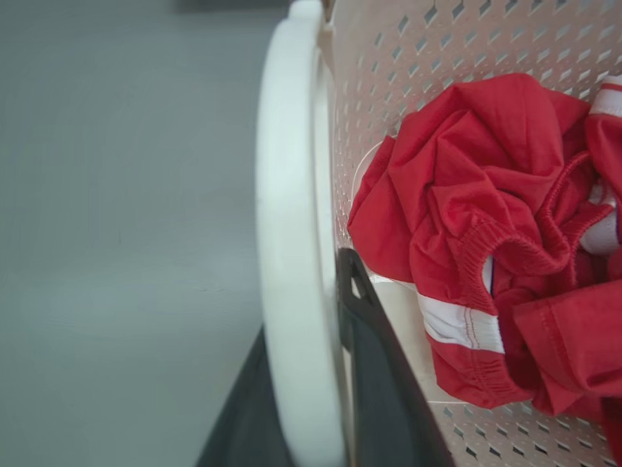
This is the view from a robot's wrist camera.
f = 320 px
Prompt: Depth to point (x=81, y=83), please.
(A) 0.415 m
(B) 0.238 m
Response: (A) 0.415 m

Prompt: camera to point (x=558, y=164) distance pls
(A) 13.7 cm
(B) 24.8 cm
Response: (A) 13.7 cm

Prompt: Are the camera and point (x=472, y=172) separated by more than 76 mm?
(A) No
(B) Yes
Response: (B) Yes

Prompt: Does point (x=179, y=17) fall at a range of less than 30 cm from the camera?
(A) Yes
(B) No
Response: (B) No

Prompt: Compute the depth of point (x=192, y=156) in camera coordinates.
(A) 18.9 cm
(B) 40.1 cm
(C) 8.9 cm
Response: (B) 40.1 cm

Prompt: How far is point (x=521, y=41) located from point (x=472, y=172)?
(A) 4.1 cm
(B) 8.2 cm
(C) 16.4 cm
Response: (B) 8.2 cm

